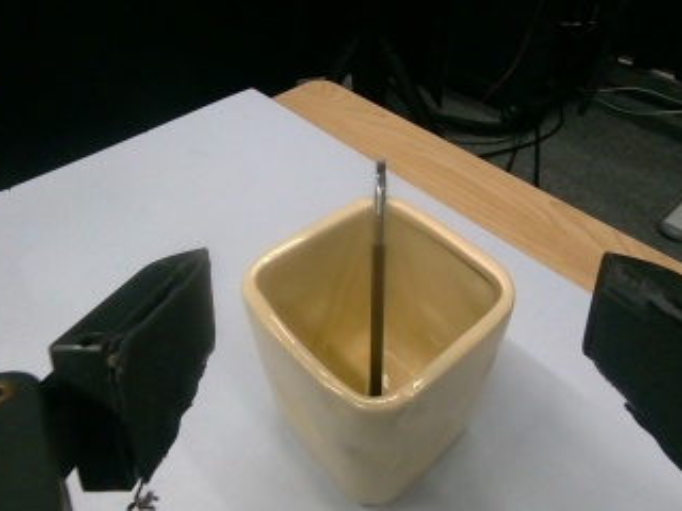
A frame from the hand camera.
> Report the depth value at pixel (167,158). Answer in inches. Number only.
16.6
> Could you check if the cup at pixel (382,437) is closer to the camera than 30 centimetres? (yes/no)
Yes
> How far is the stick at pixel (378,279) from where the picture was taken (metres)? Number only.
0.200
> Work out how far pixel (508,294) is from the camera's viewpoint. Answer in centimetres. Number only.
16.7
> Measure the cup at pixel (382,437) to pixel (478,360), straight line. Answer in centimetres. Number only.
4.6
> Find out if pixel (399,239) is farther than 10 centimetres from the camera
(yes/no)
Yes
